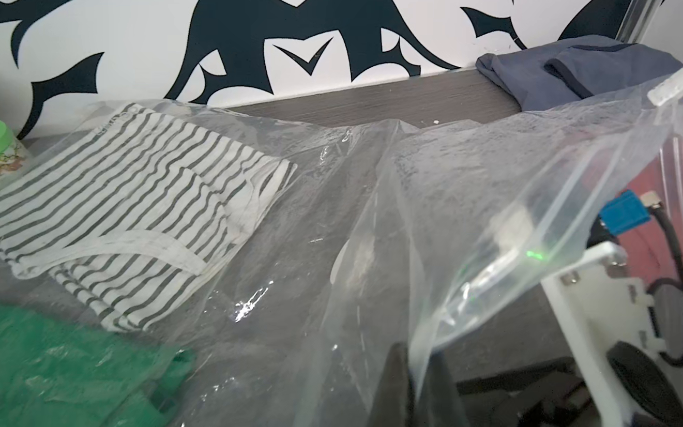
Query: distance from camera to the spot at (451, 95)?
Options: 0.287 m | 0.161 m | 0.511 m
Result: 0.511 m
Query: What distance is there between the spot at (451, 95) and the spot at (126, 181)?
Options: 0.267 m | 0.436 m
Result: 0.436 m
Query: If I'm looking through this camera, how far away is the spot at (516, 110)?
Options: 0.473 m | 1.335 m | 0.795 m | 2.243 m
Result: 0.473 m
